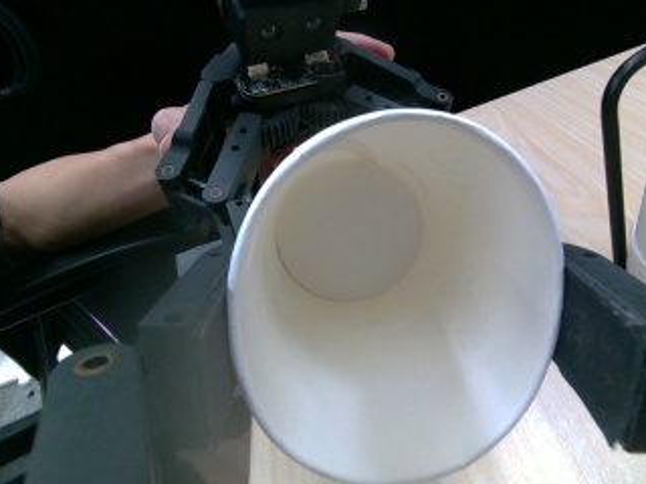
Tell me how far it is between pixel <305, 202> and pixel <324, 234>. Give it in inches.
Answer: 0.5
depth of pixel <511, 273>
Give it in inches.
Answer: 3.7
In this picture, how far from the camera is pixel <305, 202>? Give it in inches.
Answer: 5.5
